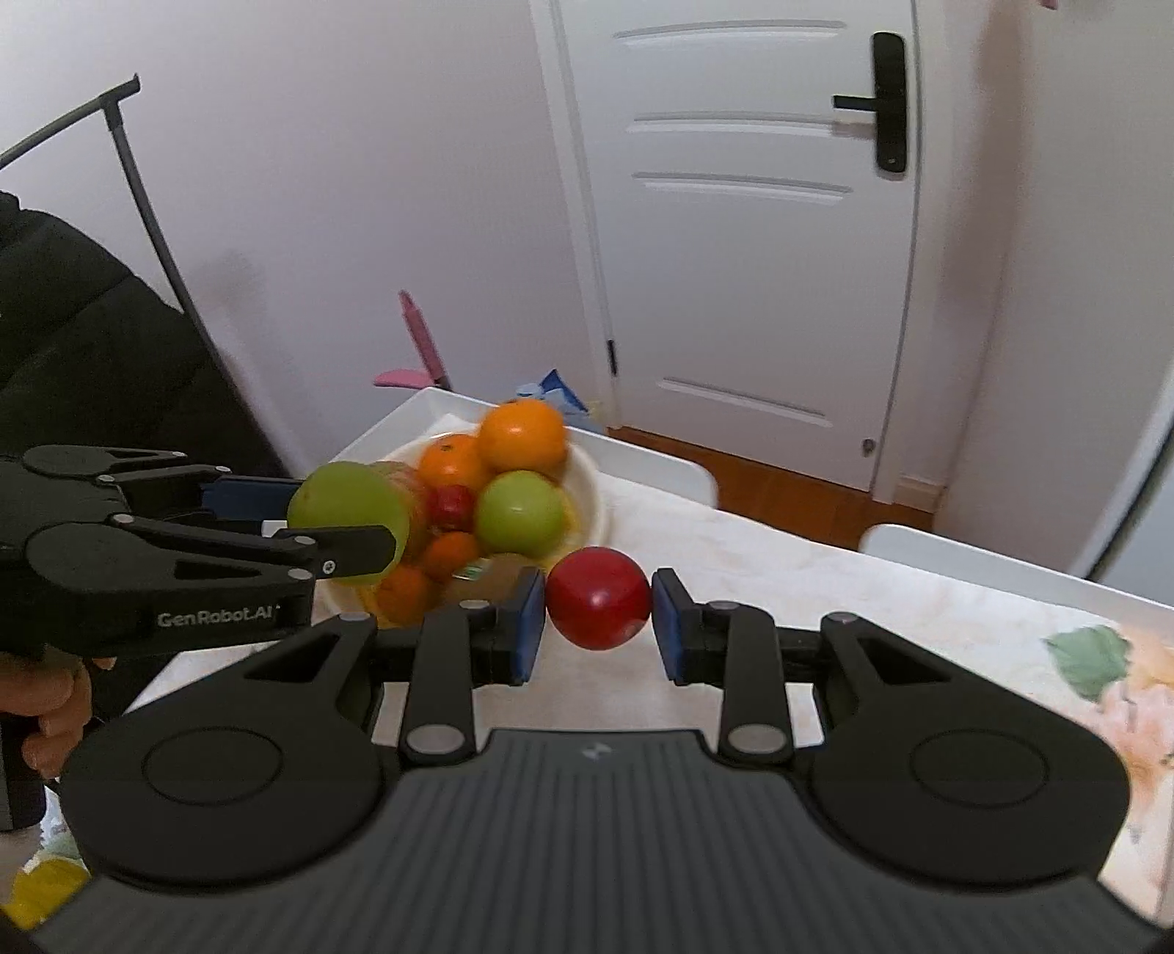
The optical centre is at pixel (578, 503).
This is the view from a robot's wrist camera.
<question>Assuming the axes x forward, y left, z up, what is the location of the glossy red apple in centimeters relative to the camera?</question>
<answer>[13.5, -0.2, -3.7]</answer>
